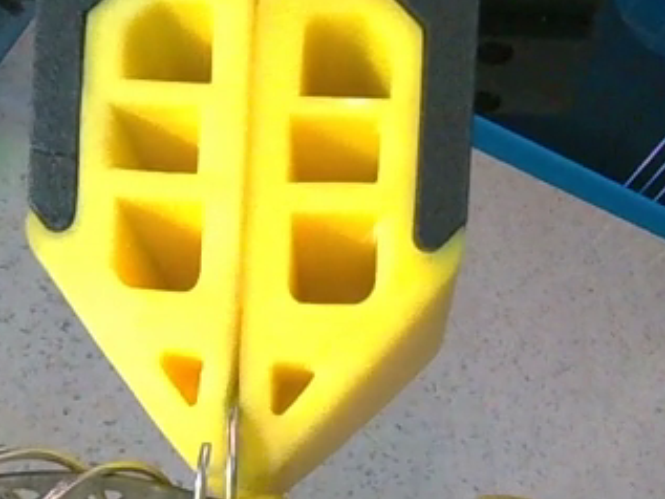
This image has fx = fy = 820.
1. Depth check: is pixel (357,164) in front of pixel (607,145) from the camera's point of view?
yes
2. Let me know the depth of pixel (219,49). Use cm.
9.5 cm
3. Can you tell if pixel (242,116) is more than 20 cm away from the camera?
no
4. Find the real distance, not the image one, between pixel (357,164) and pixel (607,145). Use cm.
71.3 cm
5. Find the depth of pixel (99,120). Use cm.
9.5 cm
6. Camera distance of pixel (330,187), in cm?
9.3 cm
7. How far into the scene is pixel (265,36), counting from the camera, in cm?
9.4 cm
8. Distance between pixel (99,120) and pixel (242,116) please
Use cm.
1.7 cm
